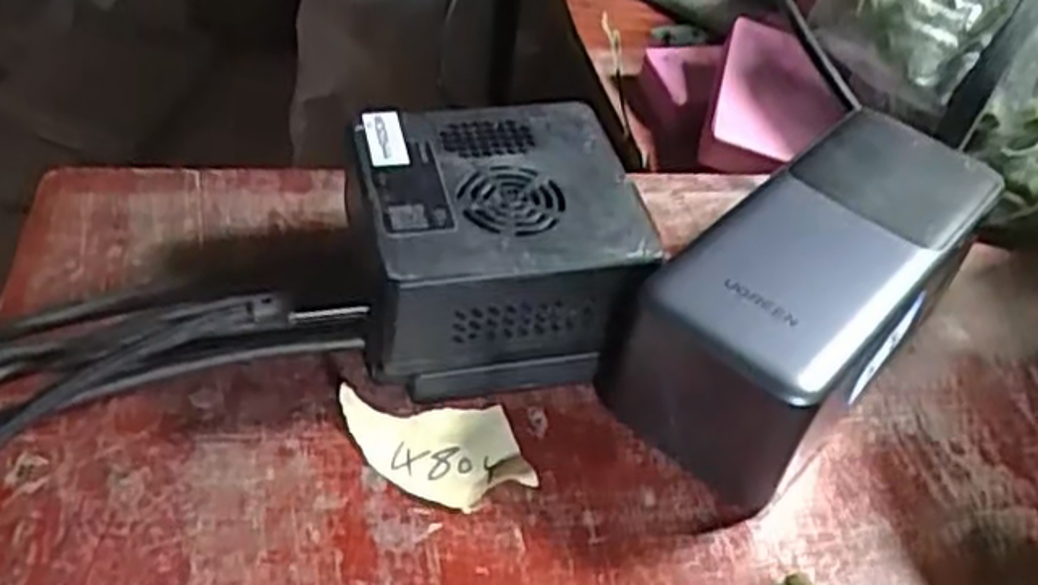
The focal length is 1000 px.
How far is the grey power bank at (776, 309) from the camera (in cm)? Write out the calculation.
Edge pixels: (925, 134), (657, 449)
True size ≈ 12.2 cm
Apparent size = √((925 − 657)² + (449 − 134)²) = 414 px
Distance = focal length × true size / apparent size = 1000 × 12.2 / 414 = 29.5 cm
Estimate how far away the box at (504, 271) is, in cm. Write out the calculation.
Edge pixels: (361, 247), (663, 249)
True size ≈ 8.9 cm
Apparent size = √((663 − 361)² + (249 − 247)²) = 302 px
Distance = focal length × true size / apparent size = 1000 × 8.9 / 302 = 29.5 cm
